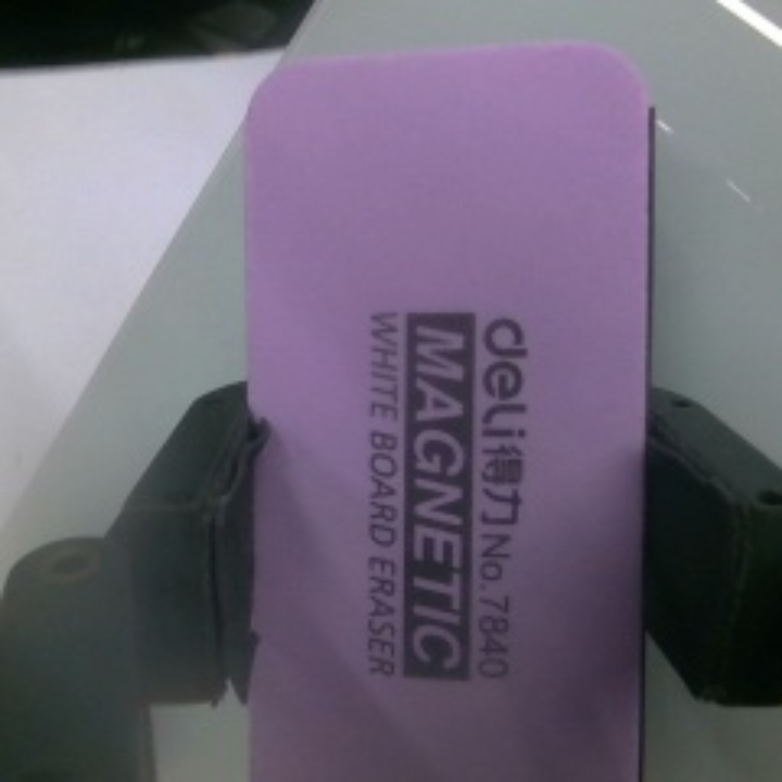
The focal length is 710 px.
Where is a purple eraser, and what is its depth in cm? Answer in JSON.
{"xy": [448, 164], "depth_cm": 8.6}
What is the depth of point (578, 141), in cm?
8.3
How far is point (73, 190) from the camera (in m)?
0.381
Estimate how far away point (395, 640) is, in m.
0.088
